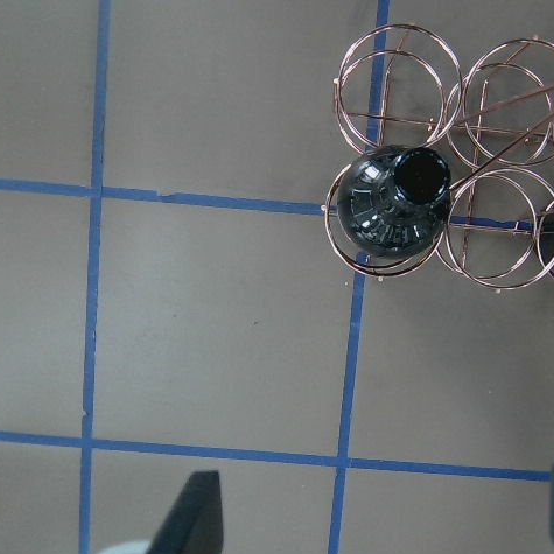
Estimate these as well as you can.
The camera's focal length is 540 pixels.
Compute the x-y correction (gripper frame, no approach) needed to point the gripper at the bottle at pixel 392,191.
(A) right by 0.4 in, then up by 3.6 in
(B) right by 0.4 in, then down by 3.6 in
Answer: A
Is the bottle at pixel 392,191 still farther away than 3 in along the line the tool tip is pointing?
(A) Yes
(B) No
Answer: A
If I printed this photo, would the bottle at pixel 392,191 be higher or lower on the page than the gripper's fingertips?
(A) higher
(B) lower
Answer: A
